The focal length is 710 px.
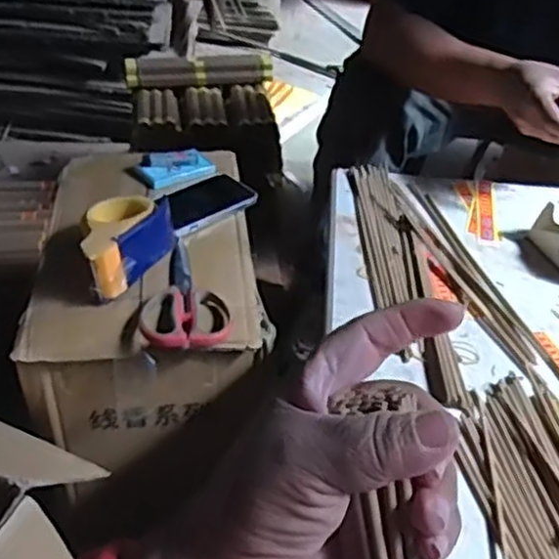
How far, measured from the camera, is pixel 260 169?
4.914 feet

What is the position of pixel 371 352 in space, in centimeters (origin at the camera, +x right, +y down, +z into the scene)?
(3.6, 2.8, 27.5)

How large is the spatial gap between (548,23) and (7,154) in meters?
1.251

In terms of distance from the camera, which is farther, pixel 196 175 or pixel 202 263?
pixel 196 175

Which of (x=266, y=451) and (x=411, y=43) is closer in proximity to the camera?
(x=266, y=451)

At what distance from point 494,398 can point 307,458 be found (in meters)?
0.474

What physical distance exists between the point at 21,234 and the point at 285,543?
1117 mm

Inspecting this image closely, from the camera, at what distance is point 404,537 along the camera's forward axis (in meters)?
0.244

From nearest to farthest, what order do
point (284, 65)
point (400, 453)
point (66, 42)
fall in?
1. point (400, 453)
2. point (66, 42)
3. point (284, 65)

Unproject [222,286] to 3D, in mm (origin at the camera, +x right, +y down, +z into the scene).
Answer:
(-65, 9, 809)

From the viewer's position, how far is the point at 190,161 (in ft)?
3.286

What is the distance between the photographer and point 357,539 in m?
0.247

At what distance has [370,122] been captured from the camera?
1.157 meters

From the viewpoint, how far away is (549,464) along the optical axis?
1.983 ft

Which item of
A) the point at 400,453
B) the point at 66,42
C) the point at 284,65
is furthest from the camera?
the point at 284,65

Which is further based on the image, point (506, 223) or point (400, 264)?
point (506, 223)

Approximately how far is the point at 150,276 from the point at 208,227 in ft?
0.418

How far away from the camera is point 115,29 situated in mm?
1746

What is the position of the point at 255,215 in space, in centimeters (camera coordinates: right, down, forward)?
(-5.1, -13.7, 154.5)

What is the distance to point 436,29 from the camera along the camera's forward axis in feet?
3.353

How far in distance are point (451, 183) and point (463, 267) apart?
0.192 m

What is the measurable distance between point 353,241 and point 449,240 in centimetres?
11.8

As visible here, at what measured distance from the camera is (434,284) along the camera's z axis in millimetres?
791
